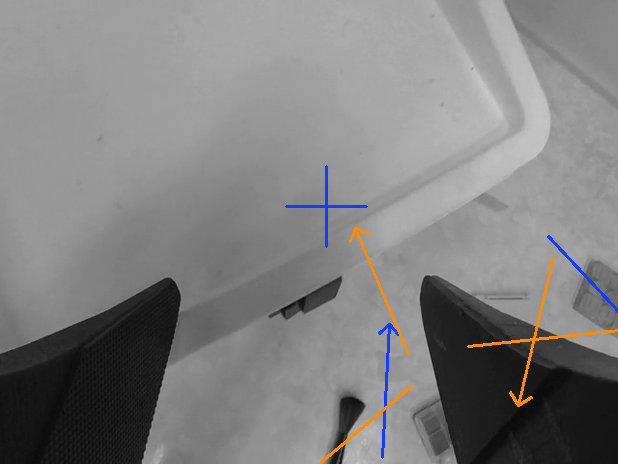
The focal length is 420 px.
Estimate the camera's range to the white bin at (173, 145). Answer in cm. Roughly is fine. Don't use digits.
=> eighteen centimetres
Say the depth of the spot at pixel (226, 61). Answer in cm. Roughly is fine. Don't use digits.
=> nineteen centimetres
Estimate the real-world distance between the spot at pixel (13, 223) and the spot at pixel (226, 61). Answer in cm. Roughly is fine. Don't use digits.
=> eleven centimetres
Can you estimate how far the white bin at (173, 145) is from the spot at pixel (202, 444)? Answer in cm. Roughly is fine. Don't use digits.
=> thirty centimetres
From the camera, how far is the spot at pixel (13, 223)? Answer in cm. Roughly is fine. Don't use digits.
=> fifteen centimetres
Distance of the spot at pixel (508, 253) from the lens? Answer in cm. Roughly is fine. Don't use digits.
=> forty-eight centimetres
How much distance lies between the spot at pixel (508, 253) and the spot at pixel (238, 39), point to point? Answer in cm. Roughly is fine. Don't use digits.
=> forty centimetres
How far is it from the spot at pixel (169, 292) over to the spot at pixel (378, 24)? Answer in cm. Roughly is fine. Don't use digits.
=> seventeen centimetres
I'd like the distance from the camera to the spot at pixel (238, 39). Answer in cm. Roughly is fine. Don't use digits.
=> nineteen centimetres
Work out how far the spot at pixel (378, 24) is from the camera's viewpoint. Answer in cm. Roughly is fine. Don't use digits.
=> twenty-one centimetres
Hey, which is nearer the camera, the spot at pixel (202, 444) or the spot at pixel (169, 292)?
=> the spot at pixel (169, 292)
